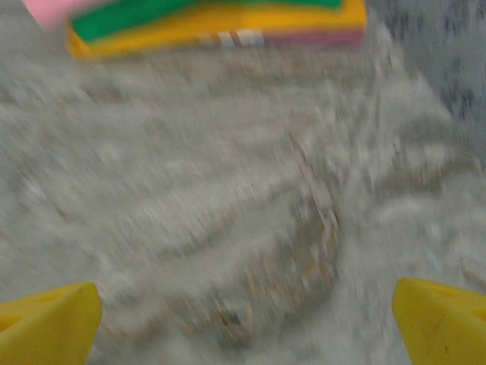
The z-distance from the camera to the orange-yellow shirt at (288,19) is 23.5 cm.
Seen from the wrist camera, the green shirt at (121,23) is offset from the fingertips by 8.8 cm left.
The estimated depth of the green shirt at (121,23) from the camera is 21.2 cm.
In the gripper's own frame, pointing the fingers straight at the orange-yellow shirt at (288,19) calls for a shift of 3.5 cm right and 9.0 cm up.
